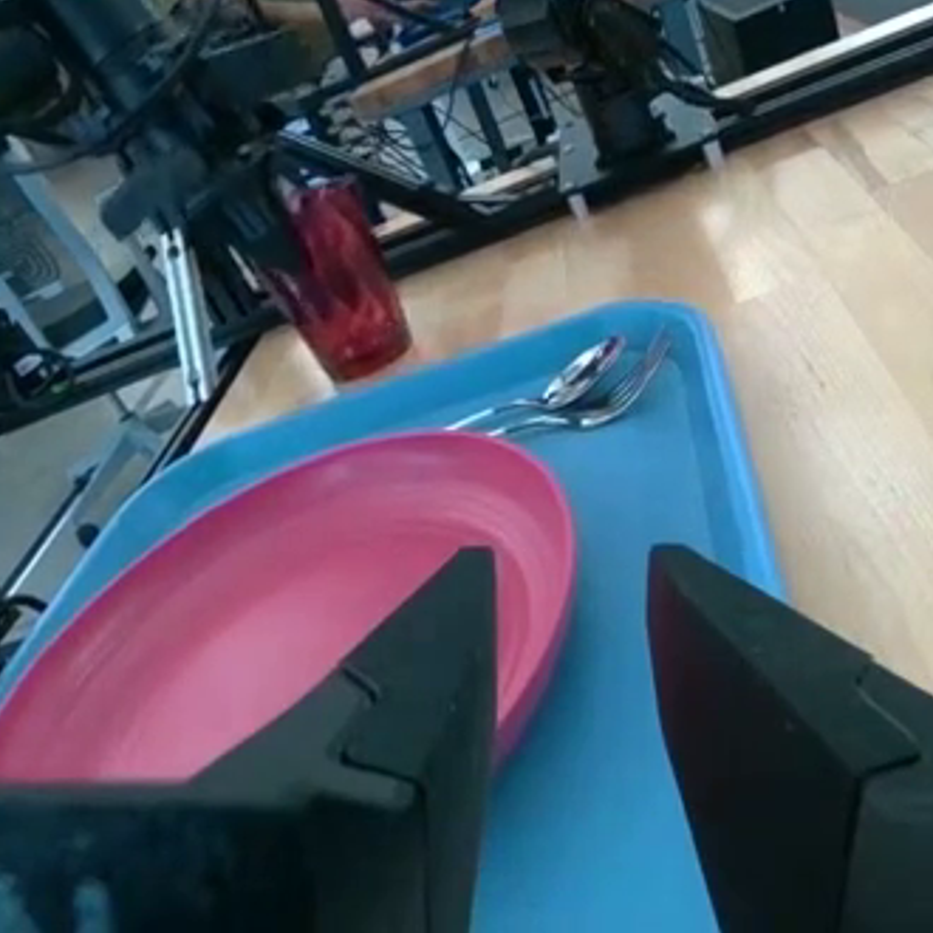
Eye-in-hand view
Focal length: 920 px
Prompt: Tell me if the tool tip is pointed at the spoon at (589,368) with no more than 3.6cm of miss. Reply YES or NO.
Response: NO

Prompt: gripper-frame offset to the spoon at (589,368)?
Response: 3.4cm to the right / 8.2cm down / 35.8cm forward

